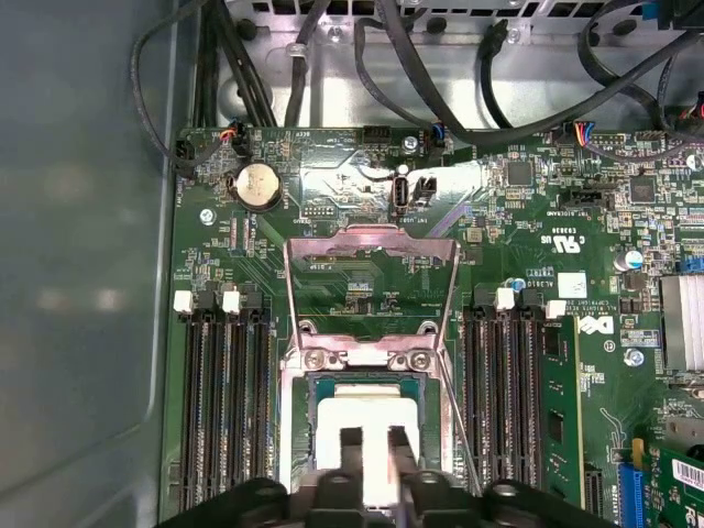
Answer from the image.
Can you see whether the green motherboard at [529, 242] or the spot at [89, 491] is farther from the camera? Reply in plain English. The farther one is the green motherboard at [529, 242].
What's the camera depth reading for the spot at [502, 149]? A rough figure will do. Reply in plain English. It's about 0.21m away.
Given 0.16m, is the spot at [480, 252] nearer the camera than that? Write 1 for yes and 0 for no. 0
In this picture, how far from the camera is the spot at [670, 160]? A rough figure will do. Reply in plain English. It's roughly 0.21m from the lens.
How far off is the spot at [254, 460] from whoever took this picture? A rough figure will do. Reply in plain English. 0.19m, roughly.
Depth estimate for the spot at [565, 290], please. A rough figure will do. Reply in plain English. 0.20m or so.
